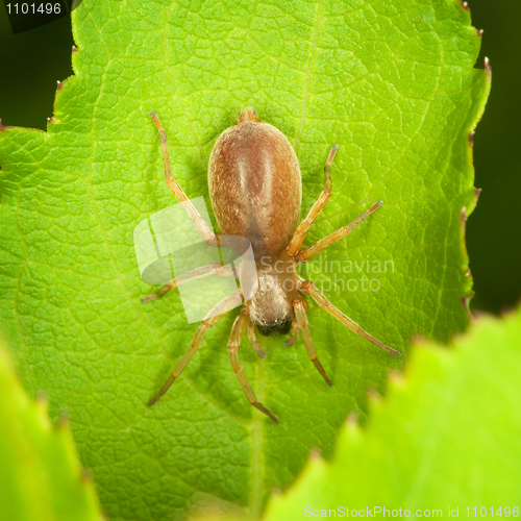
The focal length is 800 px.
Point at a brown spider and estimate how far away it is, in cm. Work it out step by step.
Pixel: (271, 237)
Edges: (246, 108), (277, 421)
Span in pixels = sqrt((277 - 246)^2 + (421 - 108)^2) = 315 px
True span: about 1.4 cm
Distance from the camera = focal length * true span / span in pixels = 800 * 1.4 / 315 = 3.6 cm
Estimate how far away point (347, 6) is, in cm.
3.3
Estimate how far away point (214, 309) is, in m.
0.037
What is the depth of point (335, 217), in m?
0.035
